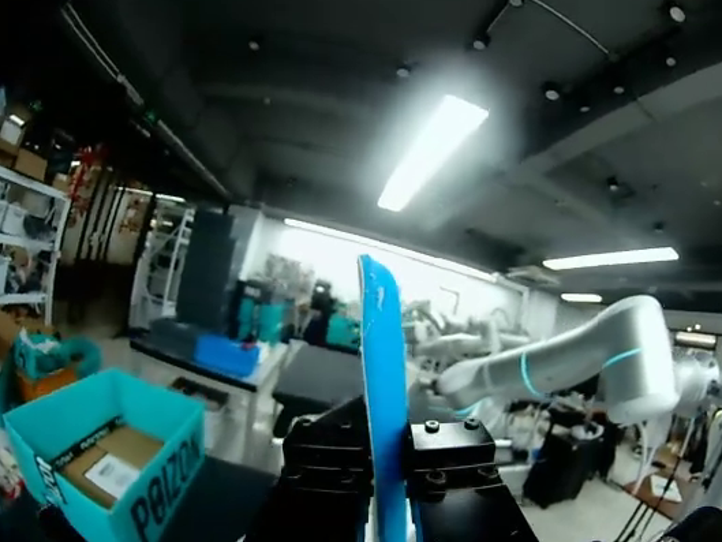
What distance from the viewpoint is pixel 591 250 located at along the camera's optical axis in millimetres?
3290

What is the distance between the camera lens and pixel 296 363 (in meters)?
1.701

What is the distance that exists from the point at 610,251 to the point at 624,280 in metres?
2.031

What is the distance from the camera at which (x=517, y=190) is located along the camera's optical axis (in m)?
3.033

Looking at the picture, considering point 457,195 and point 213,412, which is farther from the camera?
point 457,195

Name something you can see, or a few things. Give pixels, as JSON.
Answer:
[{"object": "teal shoebox", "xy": [108, 470]}]

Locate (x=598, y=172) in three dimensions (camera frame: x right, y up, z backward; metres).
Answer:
(2.376, 1.083, -2.085)

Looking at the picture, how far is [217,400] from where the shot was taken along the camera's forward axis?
1500 mm

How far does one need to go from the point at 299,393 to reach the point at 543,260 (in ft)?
13.911

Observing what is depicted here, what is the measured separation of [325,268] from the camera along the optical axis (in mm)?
5324

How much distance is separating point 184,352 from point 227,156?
147.72 inches

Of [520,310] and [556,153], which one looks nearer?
[556,153]

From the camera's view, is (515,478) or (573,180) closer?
(515,478)

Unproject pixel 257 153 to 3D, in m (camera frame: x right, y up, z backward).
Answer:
(-1.753, 1.968, -4.334)

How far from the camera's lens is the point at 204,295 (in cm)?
156.6

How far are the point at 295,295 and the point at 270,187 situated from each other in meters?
2.137

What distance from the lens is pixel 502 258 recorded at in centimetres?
501.9

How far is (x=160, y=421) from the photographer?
1.590ft
